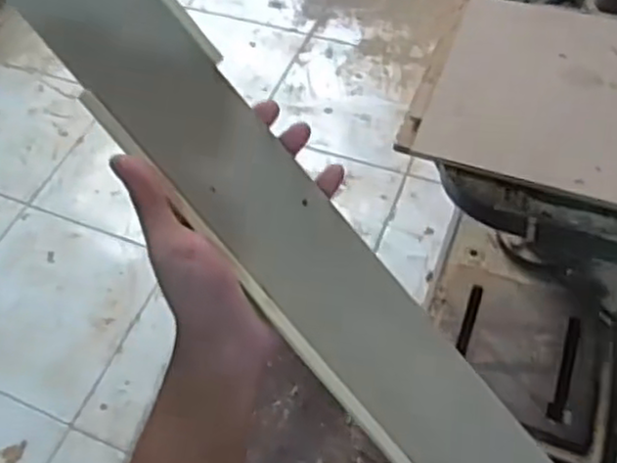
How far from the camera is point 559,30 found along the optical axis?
62.5 centimetres

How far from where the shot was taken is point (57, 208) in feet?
3.89

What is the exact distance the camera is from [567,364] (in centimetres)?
95.7

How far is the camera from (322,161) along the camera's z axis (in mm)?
1228

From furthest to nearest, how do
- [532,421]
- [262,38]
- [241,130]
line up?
[262,38] → [532,421] → [241,130]

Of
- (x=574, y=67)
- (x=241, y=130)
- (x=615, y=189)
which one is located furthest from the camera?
(x=574, y=67)

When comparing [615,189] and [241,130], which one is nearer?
[241,130]

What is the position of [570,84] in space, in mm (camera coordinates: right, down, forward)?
(217, -124, 590)

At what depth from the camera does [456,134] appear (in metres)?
0.56

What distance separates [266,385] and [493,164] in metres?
0.25

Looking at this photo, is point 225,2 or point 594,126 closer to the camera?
point 594,126

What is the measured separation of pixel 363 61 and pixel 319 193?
1062 millimetres

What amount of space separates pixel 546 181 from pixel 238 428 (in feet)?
0.99

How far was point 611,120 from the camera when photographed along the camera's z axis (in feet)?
1.85

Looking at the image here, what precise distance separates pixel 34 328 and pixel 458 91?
76.3cm

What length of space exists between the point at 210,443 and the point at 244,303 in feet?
0.25

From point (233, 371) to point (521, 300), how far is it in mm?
722

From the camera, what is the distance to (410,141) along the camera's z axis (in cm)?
56.5

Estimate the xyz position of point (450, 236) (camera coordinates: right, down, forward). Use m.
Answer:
(0.220, 0.005, 1.115)

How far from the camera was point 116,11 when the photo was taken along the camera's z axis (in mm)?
368

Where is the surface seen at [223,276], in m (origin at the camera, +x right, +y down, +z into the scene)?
(-0.045, 0.023, 0.366)

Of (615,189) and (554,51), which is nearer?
(615,189)

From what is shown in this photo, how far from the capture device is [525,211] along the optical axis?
1.809 ft
